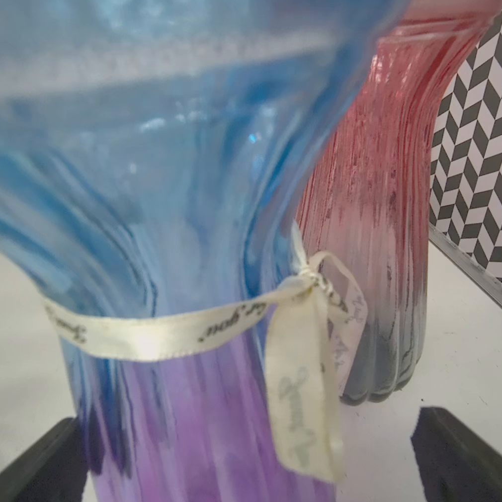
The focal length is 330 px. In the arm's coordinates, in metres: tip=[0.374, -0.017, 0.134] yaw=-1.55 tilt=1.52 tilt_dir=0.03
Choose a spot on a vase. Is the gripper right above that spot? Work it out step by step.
Vase: pixel (364, 207)
Where the gripper would land: below the picture
Error right in the picture ~ 0.069 m
Error up in the picture ~ 0.098 m
Picture right, in the arm's axes = (cos(yaw), sin(yaw)) = (cos(-1.55), sin(-1.55)) = (0.021, -1.000)
Picture up, in the arm's axes = (-sin(yaw), cos(yaw)) = (1.000, 0.021)
Move = error right * picture right + error up * picture up = 0.069 * (0.021, -1.000) + 0.098 * (1.000, 0.021) = (0.099, -0.067) m
New position = tip + move = (0.374, -0.017) + (0.099, -0.067) = (0.473, -0.084) m
Length of the move = sqrt(0.099**2 + (-0.067)**2) = 0.120 m
Lined up (within 0.02 m)? 0.120 >= 0.02, so no
